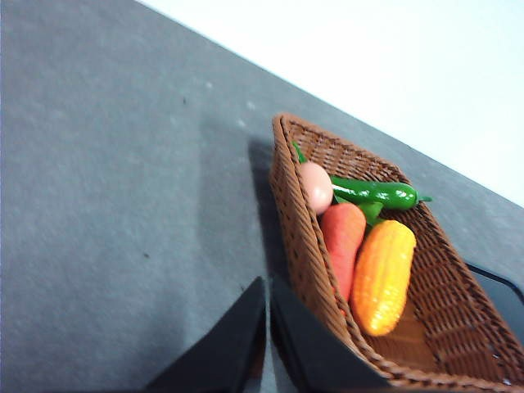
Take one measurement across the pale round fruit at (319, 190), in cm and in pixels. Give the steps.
Real span ≈ 5.3 cm
Edge pixels: (309, 161), (326, 210)
Span in pixels = sqrt((326 - 309)^2 + (210 - 161)^2) = 52 px
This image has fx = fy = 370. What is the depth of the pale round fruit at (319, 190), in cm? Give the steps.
Distance from the camera = focal length * real span / span in pixels = 370 * 5.3 / 52 = 37.7 cm
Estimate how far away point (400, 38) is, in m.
0.696
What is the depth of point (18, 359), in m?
0.176
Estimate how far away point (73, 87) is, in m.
0.354
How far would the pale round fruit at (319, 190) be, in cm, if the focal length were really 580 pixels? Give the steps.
Distance from the camera = focal length * real span / span in pixels = 580 * 5.3 / 52 = 59.1 cm
